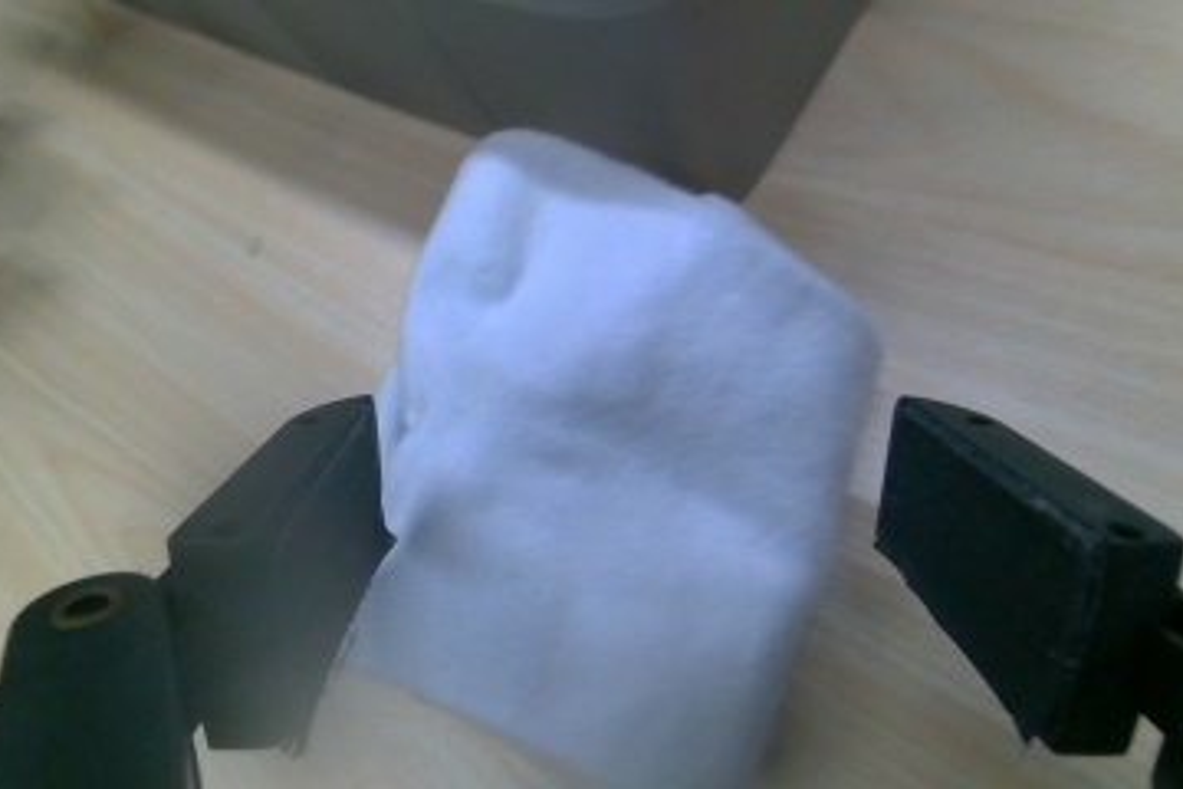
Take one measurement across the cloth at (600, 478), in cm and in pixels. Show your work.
Physical span ≈ 10.7 cm
Endpoints: (514, 737), (695, 194)
Span in pixels = √((695 − 514)² + (737 − 194)²) = 572 px
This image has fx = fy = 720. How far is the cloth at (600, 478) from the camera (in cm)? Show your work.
Depth = focal length × physical span / span in pixels = 720 × 10.7 / 572 = 13.5 cm
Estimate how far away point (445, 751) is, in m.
0.142
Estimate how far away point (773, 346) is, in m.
0.128
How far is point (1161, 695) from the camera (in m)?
0.063
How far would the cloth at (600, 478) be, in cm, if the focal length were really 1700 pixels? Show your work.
Depth = focal length × physical span / span in pixels = 1700 × 10.7 / 572 = 31.8 cm
